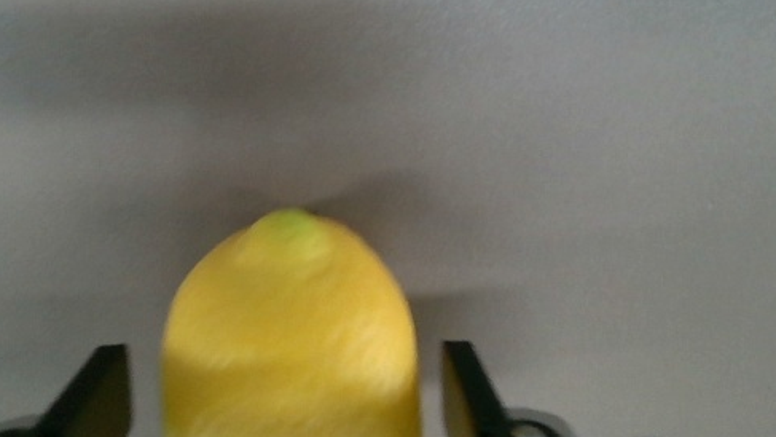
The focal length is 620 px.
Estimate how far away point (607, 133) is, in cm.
15.5
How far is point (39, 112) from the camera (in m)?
0.15
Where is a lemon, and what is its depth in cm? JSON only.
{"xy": [292, 409], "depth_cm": 11.9}
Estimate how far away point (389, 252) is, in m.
0.16
